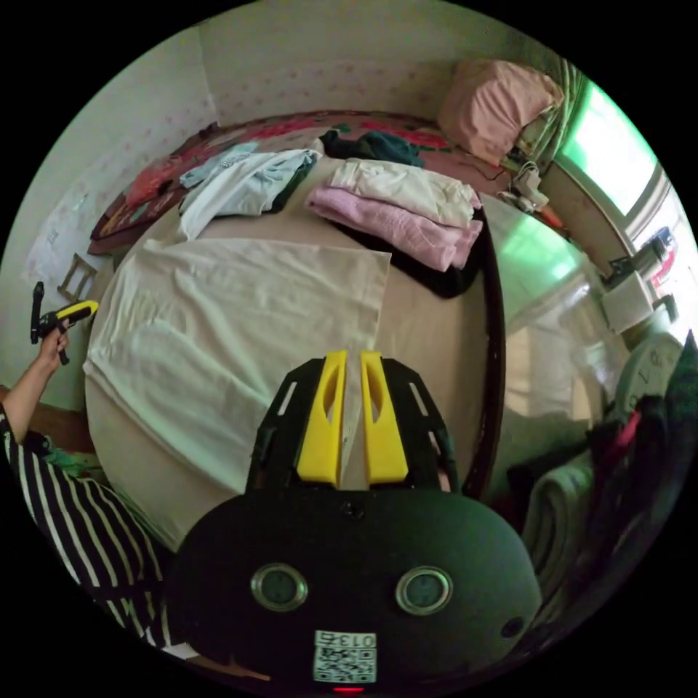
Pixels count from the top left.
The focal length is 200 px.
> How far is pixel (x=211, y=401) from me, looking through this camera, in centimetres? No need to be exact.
23 centimetres.
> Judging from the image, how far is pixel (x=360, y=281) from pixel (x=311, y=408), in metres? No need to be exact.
I get 0.24 metres.
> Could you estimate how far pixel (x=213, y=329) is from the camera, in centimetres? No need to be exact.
I'd estimate 26 centimetres.
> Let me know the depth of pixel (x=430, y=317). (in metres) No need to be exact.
Close to 0.27 metres.
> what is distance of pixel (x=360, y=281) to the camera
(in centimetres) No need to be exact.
Pixel (x=360, y=281) sits about 28 centimetres away.
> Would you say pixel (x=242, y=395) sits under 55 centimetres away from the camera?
Yes
